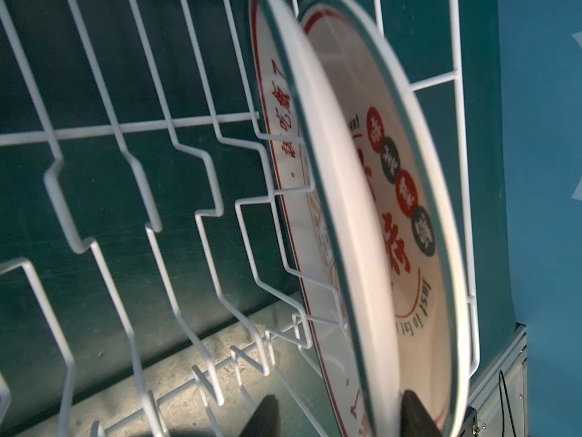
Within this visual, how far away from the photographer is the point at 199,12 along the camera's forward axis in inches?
7.86

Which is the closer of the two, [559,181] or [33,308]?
[33,308]

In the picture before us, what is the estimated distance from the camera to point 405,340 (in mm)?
105

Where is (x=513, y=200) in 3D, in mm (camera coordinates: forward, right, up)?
(468, 391, 30)

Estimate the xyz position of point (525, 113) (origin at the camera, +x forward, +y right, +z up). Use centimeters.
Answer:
(42.1, 36.9, 15.4)

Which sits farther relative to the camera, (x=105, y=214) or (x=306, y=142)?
(x=105, y=214)

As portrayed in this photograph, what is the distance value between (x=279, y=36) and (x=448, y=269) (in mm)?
73

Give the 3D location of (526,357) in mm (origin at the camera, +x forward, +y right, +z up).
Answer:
(532, 487, -269)

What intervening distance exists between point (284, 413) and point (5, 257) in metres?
0.22

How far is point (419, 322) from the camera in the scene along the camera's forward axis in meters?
0.10

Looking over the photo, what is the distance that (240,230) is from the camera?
22.4cm

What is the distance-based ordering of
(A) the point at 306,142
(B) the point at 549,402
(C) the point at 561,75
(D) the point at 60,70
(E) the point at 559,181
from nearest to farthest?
1. (A) the point at 306,142
2. (D) the point at 60,70
3. (C) the point at 561,75
4. (E) the point at 559,181
5. (B) the point at 549,402

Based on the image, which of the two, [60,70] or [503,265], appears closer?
[60,70]

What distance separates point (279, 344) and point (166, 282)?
103 millimetres

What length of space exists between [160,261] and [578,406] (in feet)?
2.49

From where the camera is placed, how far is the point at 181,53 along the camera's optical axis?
7.74 inches

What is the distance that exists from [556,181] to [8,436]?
633mm

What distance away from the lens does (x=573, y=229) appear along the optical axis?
410 mm

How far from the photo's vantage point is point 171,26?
0.633 ft

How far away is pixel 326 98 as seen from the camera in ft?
0.24

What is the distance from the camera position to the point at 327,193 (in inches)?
2.65

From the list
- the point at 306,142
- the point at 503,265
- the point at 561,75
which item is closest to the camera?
the point at 306,142

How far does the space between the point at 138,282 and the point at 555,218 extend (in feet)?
1.89
